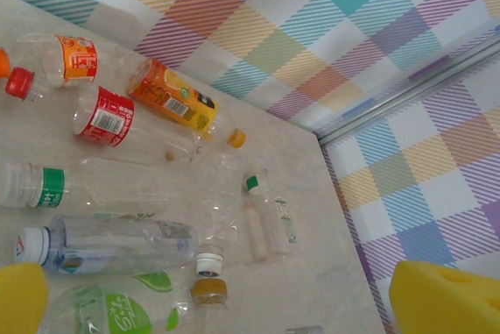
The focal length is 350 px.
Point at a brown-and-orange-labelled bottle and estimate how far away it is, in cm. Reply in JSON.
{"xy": [156, 87], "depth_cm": 46.9}
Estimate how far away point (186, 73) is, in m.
0.636
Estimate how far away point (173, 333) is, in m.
0.375
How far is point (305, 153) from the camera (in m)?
0.823
